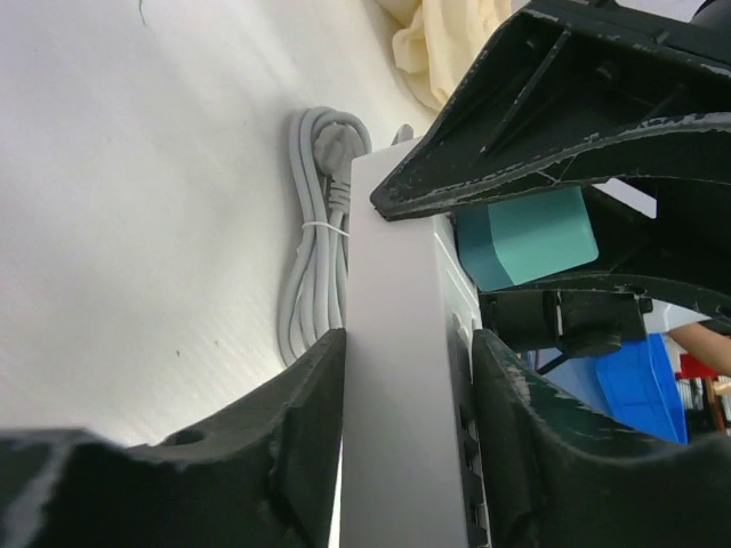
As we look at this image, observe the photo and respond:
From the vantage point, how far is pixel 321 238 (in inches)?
11.80

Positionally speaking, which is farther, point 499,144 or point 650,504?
point 499,144

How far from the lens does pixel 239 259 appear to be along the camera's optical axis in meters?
0.27

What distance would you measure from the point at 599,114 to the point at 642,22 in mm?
29

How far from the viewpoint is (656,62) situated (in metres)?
0.12

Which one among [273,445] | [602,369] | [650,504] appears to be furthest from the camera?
[602,369]

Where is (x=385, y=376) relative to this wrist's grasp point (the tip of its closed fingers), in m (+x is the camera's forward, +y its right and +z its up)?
(-0.016, -0.008, -0.008)

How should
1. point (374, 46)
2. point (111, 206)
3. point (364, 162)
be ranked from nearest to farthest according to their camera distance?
1. point (364, 162)
2. point (111, 206)
3. point (374, 46)

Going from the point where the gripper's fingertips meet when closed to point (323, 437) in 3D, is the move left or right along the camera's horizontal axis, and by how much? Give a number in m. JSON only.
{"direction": "left", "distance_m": 0.022}

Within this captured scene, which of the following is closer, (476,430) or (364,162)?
(476,430)

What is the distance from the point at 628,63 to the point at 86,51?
0.22m

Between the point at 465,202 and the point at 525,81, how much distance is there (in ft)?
0.16

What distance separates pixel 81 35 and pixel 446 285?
0.20 meters

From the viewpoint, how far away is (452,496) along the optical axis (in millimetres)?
110

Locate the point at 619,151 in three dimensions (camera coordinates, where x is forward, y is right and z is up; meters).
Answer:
(0.122, 0.066, 0.032)

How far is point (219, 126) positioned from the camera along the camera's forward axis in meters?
0.28

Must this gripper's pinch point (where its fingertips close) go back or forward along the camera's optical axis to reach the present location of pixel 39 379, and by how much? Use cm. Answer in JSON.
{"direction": "forward", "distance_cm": 4.1}

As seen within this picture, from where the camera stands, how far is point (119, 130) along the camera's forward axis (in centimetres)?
23.3

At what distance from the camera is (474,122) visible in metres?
0.16

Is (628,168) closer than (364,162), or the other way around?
(628,168)

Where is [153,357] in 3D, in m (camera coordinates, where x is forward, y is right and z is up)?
(0.223, -0.091, -0.036)

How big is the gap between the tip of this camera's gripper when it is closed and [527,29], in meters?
0.10

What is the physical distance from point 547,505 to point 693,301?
14.0 cm

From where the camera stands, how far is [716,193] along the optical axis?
14.3 cm

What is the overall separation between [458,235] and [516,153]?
0.130 ft

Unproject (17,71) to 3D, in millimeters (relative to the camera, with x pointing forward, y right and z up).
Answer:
(205, -134, 79)

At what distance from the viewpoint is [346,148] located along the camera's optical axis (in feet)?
1.03
